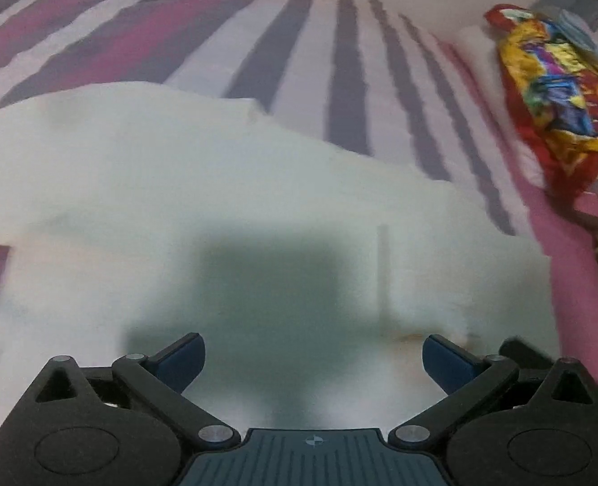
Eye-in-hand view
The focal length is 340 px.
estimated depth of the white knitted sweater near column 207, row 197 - 20.9 cm
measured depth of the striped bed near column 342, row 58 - 42.3 cm
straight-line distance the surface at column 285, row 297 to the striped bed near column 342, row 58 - 37.9 cm
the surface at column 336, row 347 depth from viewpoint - 19.0 cm
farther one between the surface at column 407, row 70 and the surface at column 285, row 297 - the surface at column 407, row 70
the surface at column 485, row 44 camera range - 62.8 cm
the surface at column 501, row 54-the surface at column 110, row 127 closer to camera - the surface at column 110, row 127
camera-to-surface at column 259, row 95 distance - 30.1 cm
